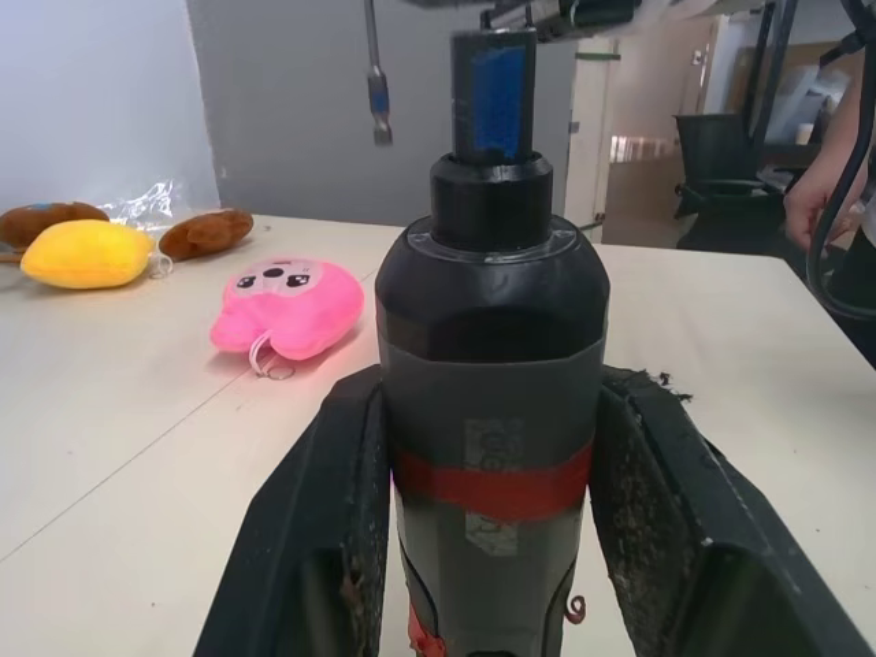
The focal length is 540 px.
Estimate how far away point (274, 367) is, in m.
0.344
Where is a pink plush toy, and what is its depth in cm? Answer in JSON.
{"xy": [290, 304], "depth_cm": 32.9}
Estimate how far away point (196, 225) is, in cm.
55.4
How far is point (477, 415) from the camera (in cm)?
7.1
